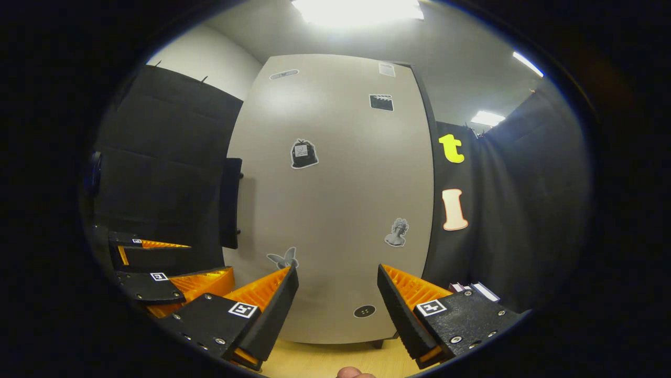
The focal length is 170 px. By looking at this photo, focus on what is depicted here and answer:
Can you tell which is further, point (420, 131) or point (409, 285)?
point (420, 131)

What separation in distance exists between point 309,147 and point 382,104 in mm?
173

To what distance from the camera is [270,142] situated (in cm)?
23.3

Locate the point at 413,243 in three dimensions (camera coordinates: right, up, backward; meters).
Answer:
(0.131, -0.098, -0.251)

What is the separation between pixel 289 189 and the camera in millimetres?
231

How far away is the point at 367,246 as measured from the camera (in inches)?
9.39

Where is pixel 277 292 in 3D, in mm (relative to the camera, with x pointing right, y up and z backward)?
(-44, -84, -99)

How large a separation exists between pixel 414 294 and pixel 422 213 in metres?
0.198

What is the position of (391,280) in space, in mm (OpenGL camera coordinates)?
(46, -83, -117)

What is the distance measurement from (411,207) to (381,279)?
158 millimetres

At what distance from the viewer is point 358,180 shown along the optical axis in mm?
245

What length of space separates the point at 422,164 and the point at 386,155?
0.244 feet

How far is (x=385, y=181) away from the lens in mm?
251

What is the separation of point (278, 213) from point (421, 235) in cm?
23.6

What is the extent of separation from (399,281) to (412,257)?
6.39 inches

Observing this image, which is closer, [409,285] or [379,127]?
[409,285]

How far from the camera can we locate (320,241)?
23.0 centimetres

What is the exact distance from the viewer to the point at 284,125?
0.781 ft

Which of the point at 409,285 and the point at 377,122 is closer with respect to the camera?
the point at 409,285

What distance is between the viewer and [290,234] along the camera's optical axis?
0.737ft

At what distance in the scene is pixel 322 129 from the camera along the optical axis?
0.245 m
